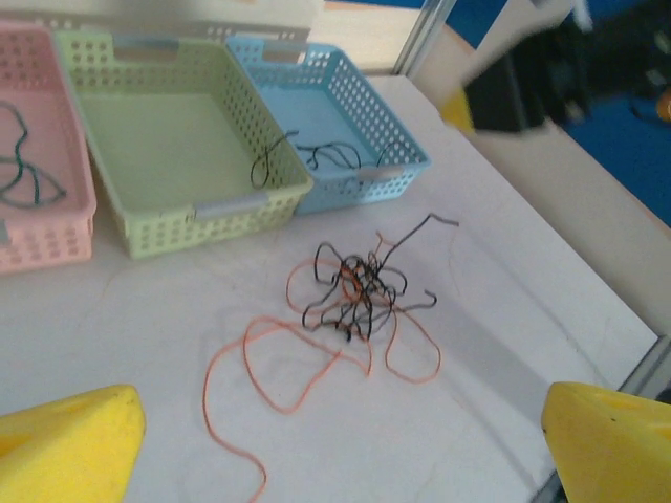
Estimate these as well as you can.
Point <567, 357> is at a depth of 22.3 in.
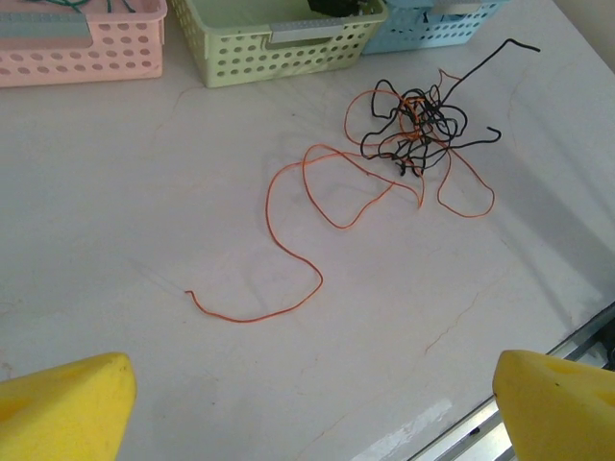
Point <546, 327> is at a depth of 15.8 in.
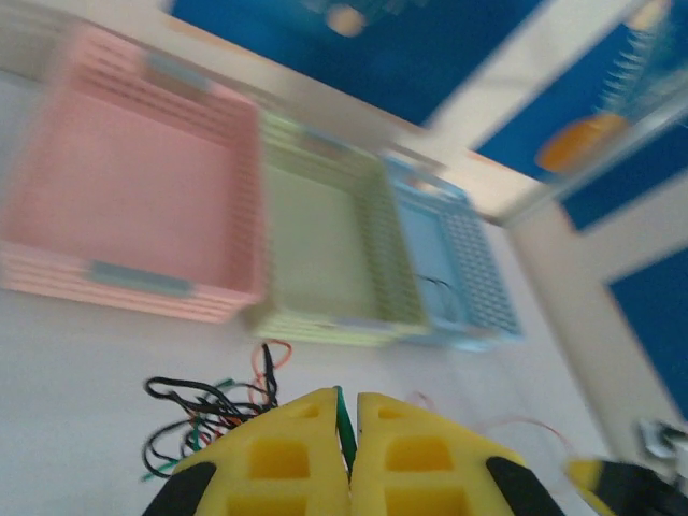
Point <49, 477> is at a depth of 12.0 in.
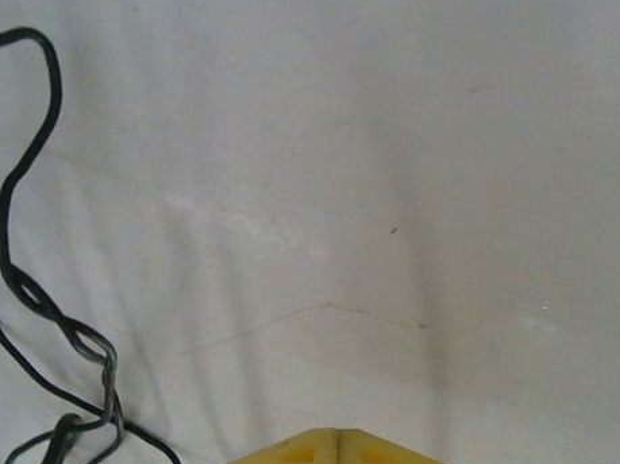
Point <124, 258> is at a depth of 4.3 in.
